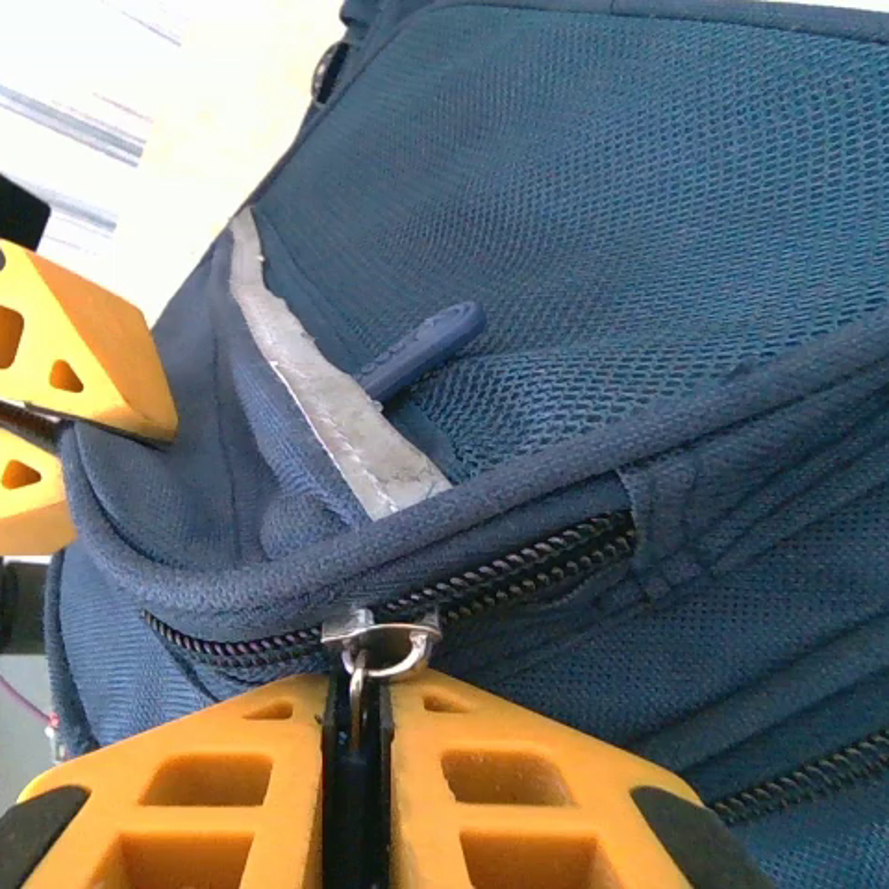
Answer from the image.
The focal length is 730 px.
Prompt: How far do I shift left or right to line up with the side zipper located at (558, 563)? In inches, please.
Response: 0.9 right

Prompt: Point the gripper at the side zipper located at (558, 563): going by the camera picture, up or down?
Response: up

